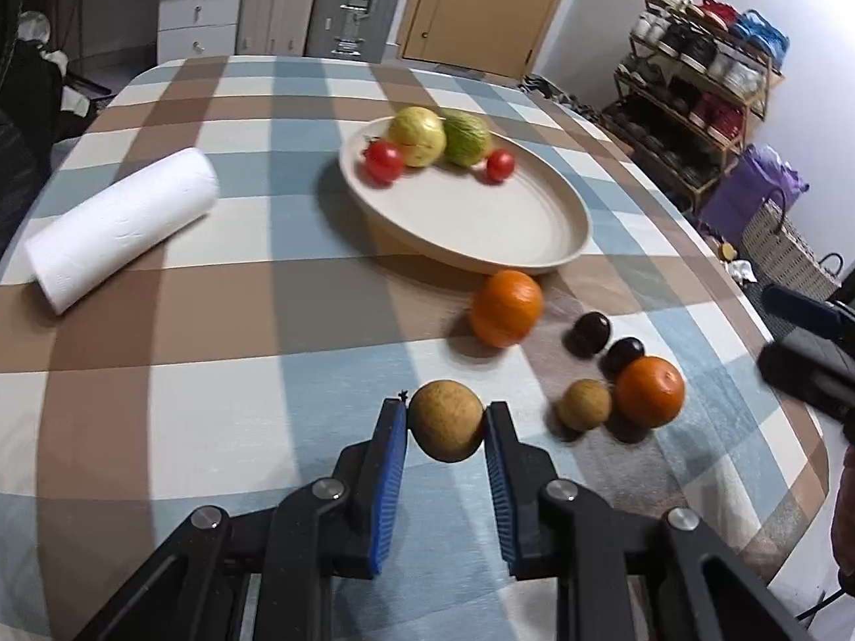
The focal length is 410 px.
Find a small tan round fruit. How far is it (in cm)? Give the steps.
Position in the image: (446, 412)
Opposite edges: (443, 461), (446, 380)
Apparent size = √((446 − 443)² + (461 − 380)²) = 81 px
Physical size ≈ 2.5 cm
Depth = focal length × physical size / apparent size = 410 × 2.5 / 81 = 12.7 cm
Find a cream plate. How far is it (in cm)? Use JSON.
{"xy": [530, 222], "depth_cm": 31.6}
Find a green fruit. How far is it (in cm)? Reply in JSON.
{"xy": [417, 130], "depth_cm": 28.5}
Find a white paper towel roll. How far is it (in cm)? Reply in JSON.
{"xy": [139, 210], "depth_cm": 16.8}
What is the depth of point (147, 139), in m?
0.26
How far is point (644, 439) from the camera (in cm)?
21.2
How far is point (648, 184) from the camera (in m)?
0.50
